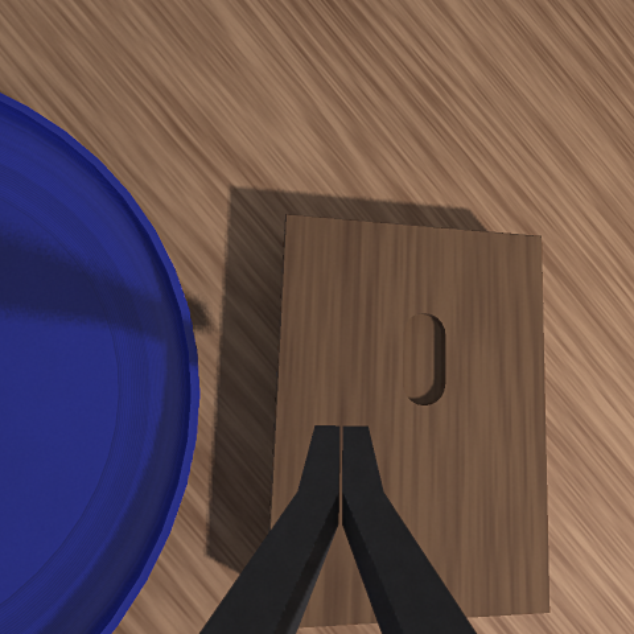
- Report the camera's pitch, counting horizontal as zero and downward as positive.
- 82 deg
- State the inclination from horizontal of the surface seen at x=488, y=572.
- 0 deg
